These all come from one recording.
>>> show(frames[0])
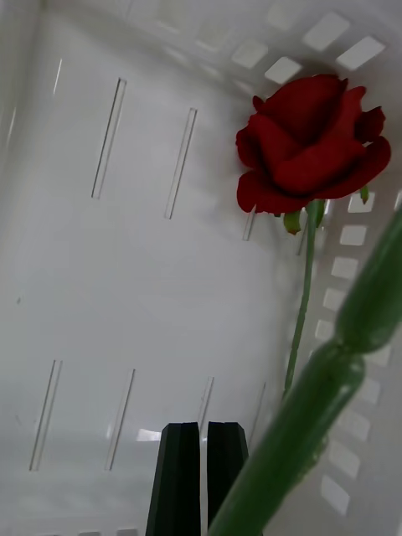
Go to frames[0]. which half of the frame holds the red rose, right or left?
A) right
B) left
A
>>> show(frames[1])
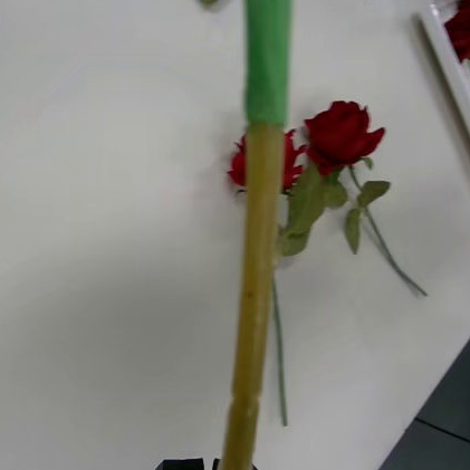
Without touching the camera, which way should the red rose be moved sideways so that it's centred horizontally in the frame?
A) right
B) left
B
